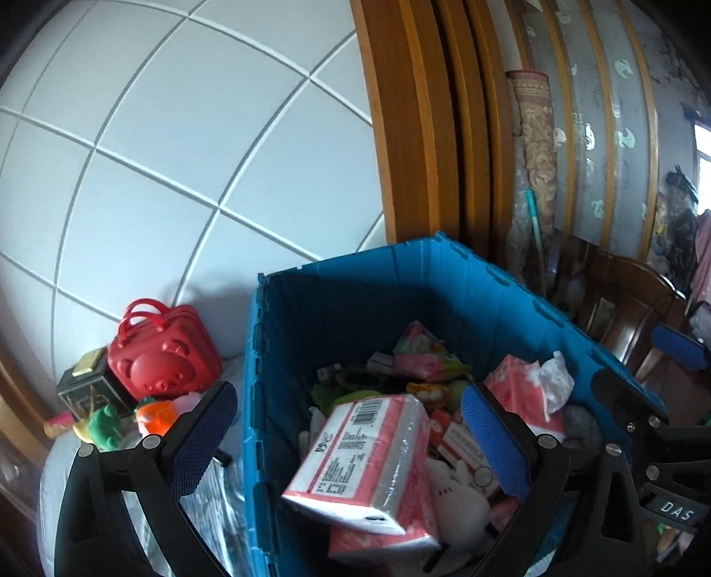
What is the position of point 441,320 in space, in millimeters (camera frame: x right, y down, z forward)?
(209, 40, 608)

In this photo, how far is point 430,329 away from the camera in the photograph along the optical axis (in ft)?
2.15

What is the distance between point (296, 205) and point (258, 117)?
0.26 meters

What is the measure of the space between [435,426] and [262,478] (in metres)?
0.22

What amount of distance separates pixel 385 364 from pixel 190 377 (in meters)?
0.48

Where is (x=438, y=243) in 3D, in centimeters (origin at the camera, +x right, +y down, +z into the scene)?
(18.8, -12.7, 55.4)

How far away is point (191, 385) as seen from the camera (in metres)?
0.59

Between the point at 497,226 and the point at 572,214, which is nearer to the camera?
the point at 497,226

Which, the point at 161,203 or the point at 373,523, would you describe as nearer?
the point at 373,523

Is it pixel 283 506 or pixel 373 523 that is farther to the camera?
pixel 283 506

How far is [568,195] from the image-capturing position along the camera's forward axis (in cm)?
86.2

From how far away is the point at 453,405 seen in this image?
428mm

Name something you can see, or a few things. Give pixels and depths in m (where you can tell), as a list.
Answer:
- blue crate (276,355)
- pink-and-white tissue pack (369,461): 0.167 m
- red bear case (164,360): 0.534 m

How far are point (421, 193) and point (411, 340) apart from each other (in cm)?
39.7

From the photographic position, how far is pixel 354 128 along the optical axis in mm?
638

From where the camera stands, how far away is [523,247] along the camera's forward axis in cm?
89.1

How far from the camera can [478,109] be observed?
580mm

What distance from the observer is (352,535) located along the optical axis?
0.15m
